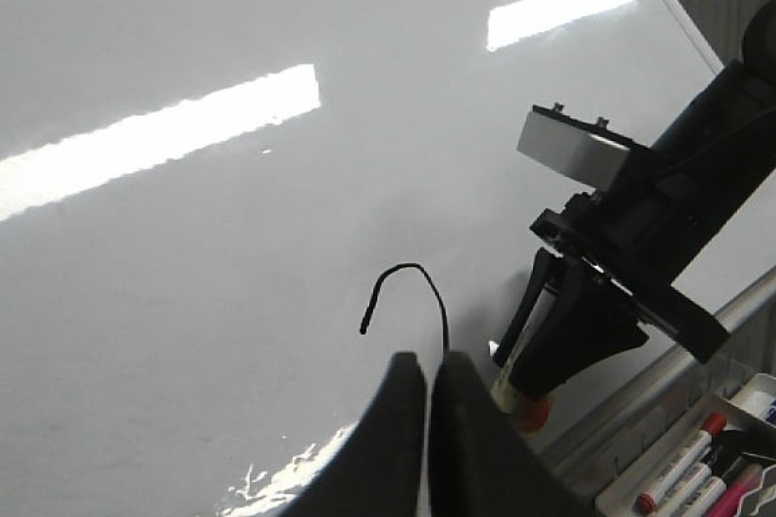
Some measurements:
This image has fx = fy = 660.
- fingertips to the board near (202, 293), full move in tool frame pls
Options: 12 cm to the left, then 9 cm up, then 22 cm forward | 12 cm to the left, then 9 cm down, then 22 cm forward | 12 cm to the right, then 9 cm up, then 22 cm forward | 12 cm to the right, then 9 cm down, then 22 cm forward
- 12 cm to the left, then 9 cm down, then 22 cm forward
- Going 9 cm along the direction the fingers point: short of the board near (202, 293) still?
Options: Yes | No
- Yes
